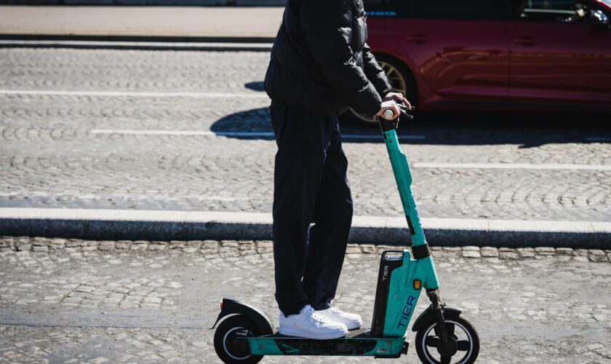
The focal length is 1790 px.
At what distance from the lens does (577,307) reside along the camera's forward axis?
9.77 meters

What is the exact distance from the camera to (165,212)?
41.3 feet

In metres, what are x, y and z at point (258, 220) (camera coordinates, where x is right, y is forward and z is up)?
(-0.32, 12.17, -0.27)

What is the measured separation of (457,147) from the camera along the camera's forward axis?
17516 mm

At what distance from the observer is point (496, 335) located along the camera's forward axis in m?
9.07

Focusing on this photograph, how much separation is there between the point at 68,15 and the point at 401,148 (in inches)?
895

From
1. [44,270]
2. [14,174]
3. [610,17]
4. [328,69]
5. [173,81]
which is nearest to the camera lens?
[328,69]

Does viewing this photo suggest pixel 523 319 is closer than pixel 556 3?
Yes

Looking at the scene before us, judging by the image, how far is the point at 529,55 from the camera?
19.0 meters

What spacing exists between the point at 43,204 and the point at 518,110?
7402 millimetres

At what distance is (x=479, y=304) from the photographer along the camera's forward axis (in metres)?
9.91

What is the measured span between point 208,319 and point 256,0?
34811 millimetres

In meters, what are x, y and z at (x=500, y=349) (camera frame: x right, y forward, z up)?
(0.96, 8.75, -0.82)

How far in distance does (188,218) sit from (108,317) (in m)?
2.79

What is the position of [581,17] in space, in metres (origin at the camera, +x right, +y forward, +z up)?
(2.96, 19.16, 1.76)

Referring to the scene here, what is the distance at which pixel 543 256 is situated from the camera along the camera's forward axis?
37.7 ft

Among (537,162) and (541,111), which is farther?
(541,111)

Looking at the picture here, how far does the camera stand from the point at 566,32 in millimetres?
19016

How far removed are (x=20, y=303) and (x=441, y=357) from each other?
9.43ft

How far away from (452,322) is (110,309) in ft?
7.91

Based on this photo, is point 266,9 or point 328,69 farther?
point 266,9

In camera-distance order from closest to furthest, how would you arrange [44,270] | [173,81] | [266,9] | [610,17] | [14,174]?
[44,270]
[14,174]
[610,17]
[173,81]
[266,9]

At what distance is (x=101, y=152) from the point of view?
1692 centimetres
